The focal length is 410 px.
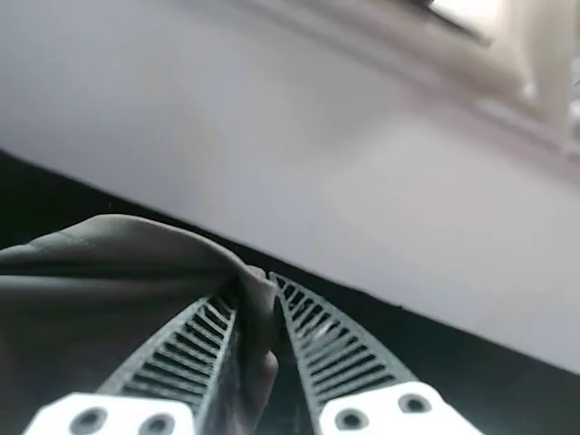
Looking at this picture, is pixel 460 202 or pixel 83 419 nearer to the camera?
pixel 83 419

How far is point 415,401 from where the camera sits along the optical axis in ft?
0.26

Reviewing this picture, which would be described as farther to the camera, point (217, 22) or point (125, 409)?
point (217, 22)

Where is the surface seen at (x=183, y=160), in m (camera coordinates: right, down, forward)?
(-0.112, -0.054, 0.385)

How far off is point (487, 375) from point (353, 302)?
0.16 meters

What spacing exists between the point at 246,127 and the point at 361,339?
0.958 feet

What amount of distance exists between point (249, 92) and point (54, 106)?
179 mm

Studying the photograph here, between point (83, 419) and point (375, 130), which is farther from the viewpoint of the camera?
point (375, 130)

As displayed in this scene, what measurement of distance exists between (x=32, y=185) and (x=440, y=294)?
0.43 meters

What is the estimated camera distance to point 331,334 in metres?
0.10

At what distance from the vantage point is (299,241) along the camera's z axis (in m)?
0.43

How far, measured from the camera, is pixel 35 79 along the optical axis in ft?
1.17

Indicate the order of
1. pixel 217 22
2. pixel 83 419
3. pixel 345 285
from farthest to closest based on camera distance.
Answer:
pixel 345 285
pixel 217 22
pixel 83 419

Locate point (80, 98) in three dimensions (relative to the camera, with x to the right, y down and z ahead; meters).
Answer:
(-0.196, -0.105, 0.362)

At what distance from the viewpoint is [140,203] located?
408 mm

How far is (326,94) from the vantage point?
1.143ft

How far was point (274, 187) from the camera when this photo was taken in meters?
0.39

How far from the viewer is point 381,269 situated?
44.2 centimetres

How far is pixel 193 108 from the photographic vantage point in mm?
357

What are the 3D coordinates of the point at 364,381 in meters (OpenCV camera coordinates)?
(0.013, 0.035, 0.086)

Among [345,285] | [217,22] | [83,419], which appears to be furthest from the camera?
[345,285]

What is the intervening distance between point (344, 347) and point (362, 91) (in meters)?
0.29

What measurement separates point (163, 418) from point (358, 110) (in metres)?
0.32
